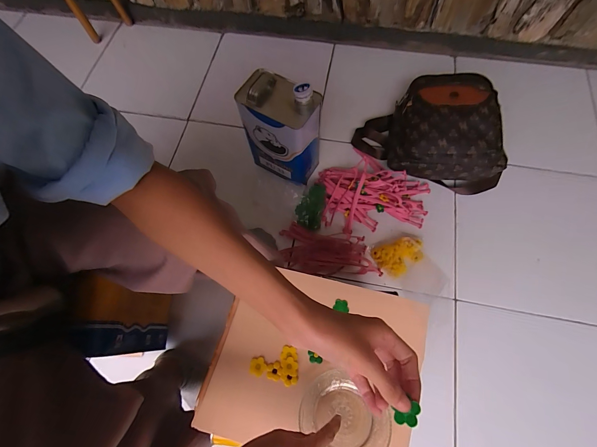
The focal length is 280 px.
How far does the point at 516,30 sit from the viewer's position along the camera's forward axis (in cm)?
81.0

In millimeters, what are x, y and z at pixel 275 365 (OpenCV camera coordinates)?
(-32, 201, 401)

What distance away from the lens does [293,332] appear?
241mm

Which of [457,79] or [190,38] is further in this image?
[190,38]

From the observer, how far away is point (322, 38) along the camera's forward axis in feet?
3.030

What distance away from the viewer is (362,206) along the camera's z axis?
2.316ft

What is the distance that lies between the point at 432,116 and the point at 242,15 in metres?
0.684

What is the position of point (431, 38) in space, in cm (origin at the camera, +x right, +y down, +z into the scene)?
(40.8, -56.7, 87.2)

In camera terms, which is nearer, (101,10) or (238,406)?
(238,406)

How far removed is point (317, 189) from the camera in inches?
28.33

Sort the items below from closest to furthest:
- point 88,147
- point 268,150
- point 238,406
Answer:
point 88,147 < point 238,406 < point 268,150

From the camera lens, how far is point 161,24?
972 millimetres

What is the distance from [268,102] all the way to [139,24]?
76.8 cm

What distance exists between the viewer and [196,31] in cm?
97.0

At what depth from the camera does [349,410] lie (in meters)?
0.375

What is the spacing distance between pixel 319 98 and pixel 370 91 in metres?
0.522

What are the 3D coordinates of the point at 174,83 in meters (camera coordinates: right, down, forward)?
(-0.496, -0.561, 1.138)

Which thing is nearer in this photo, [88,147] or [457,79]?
[88,147]

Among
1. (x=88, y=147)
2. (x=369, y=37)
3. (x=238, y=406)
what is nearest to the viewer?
(x=88, y=147)

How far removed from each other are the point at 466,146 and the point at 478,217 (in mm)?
210

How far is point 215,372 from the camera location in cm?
40.0

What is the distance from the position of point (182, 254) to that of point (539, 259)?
801 mm

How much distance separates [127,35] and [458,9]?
42.14 inches
